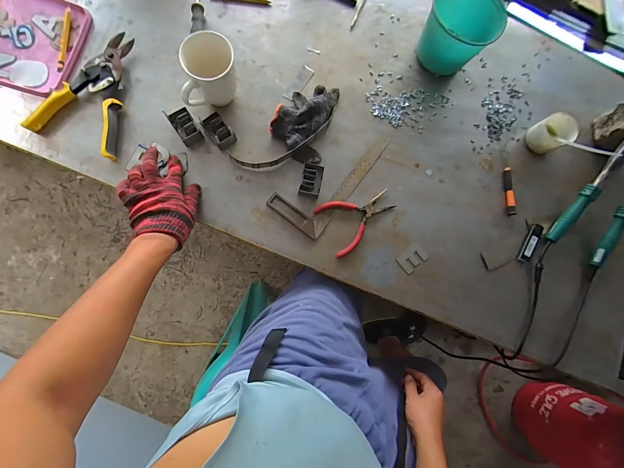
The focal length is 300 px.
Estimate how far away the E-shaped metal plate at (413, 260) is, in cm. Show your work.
Endpoints: (401, 268), (422, 249)
Physical size ≈ 5.4 cm
Size in pixels = √((422 − 401)² + (268 − 249)²) = 28 px
Depth = focal length × physical size / size in pixels = 300 × 5.4 / 28 = 57.9 cm
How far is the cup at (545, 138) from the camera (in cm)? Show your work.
Endpoints: (525, 143), (576, 121)
Physical size ≈ 11.1 cm
Size in pixels = √((576 − 525)² + (143 − 121)²) = 56 px
Depth = focal length × physical size / size in pixels = 300 × 11.1 / 56 = 59.5 cm
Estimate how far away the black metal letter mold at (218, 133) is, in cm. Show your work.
Endpoints: (207, 116), (231, 145)
Physical size ≈ 6.8 cm
Size in pixels = √((231 − 207)² + (145 − 116)²) = 38 px
Depth = focal length × physical size / size in pixels = 300 × 6.8 / 38 = 53.7 cm
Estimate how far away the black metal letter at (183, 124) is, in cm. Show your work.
Endpoints: (164, 110), (188, 147)
Physical size ≈ 7.9 cm
Size in pixels = √((188 − 164)² + (147 − 110)²) = 44 px
Depth = focal length × physical size / size in pixels = 300 × 7.9 / 44 = 53.9 cm
